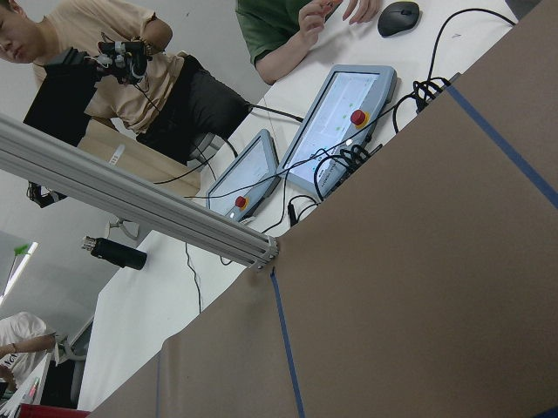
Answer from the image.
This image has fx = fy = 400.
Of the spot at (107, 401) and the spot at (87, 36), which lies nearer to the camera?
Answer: It's the spot at (107, 401).
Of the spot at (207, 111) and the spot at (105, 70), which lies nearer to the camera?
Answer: It's the spot at (105, 70).
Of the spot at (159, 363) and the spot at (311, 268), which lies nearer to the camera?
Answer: It's the spot at (311, 268).
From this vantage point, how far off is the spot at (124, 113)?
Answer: Looks like 163.0cm.
